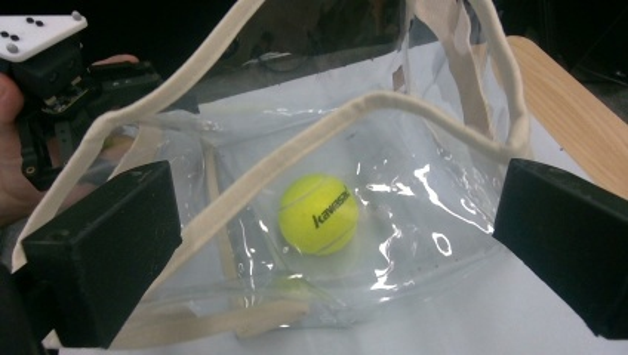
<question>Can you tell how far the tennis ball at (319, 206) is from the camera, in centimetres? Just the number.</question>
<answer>24.2</answer>
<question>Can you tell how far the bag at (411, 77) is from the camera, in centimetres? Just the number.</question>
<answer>34.8</answer>
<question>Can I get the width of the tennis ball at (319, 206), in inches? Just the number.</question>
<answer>2.4</answer>
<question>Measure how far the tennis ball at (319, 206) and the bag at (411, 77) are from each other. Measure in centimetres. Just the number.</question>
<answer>19.6</answer>
